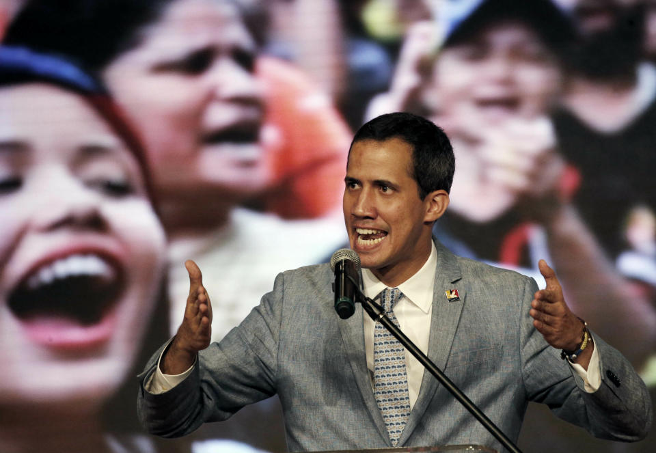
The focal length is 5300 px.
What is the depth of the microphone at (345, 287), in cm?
737.4
